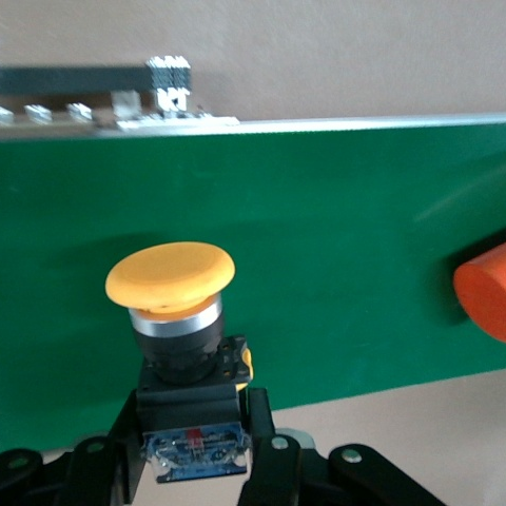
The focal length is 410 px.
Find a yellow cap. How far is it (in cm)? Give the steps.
Location: (166, 278)
Edge pixels: (106, 277), (232, 277)
Apparent size = 232 - 106 = 126 px
Real size ≈ 3.6 cm
Depth = focal length * real size / apparent size = 410 * 3.6 / 126 = 11.7 cm
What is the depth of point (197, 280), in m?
0.111
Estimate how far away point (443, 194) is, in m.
0.195
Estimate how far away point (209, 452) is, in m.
0.129
